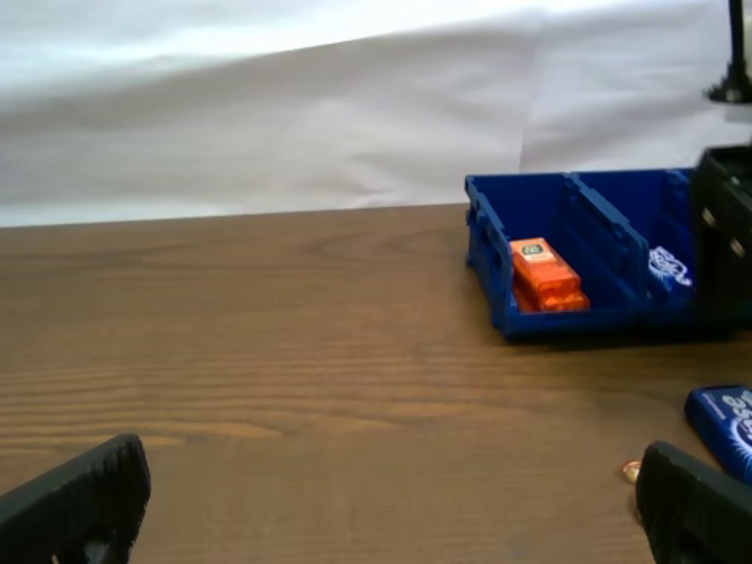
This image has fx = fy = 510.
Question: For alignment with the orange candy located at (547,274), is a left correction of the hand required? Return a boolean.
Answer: False

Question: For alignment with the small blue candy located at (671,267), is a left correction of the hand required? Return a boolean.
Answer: False

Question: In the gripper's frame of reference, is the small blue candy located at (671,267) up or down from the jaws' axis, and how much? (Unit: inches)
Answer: Down: 4.3 inches.

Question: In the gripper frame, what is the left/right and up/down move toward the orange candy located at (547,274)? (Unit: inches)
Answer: Right: 4.3 inches, then down: 3.8 inches.

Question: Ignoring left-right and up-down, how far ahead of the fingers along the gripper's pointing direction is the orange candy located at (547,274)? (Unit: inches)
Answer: 11.6 inches.

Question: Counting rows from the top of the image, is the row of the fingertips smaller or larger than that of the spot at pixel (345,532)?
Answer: Smaller.

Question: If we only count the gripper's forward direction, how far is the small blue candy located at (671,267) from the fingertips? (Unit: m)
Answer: 0.340 meters.

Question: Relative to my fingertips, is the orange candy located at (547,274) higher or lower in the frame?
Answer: Higher.

